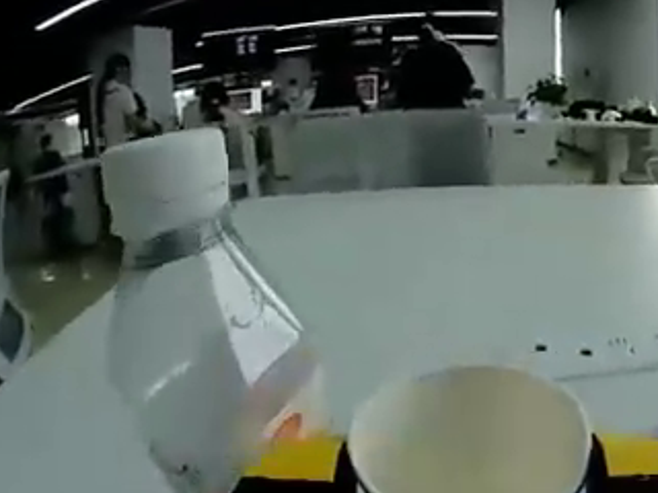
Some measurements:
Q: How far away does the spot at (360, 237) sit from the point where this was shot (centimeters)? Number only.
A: 58.2
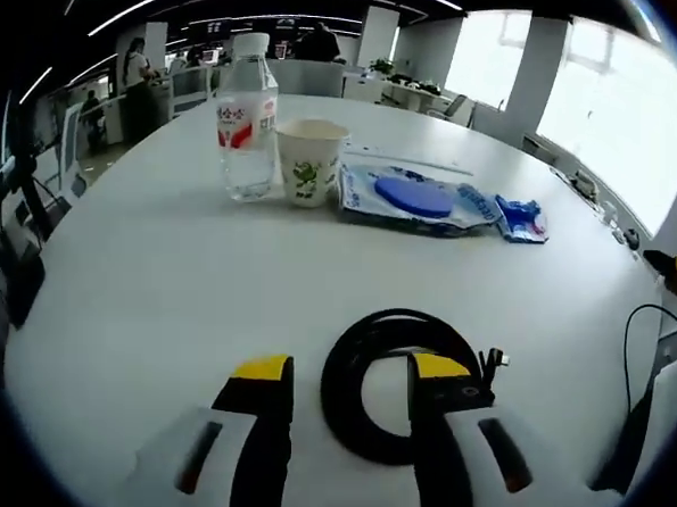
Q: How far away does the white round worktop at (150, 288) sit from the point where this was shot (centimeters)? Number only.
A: 15.2
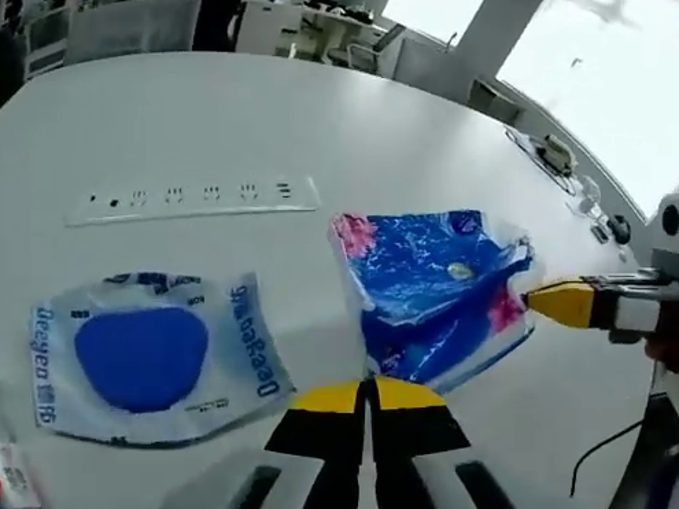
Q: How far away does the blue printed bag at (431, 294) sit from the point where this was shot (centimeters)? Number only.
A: 14.4
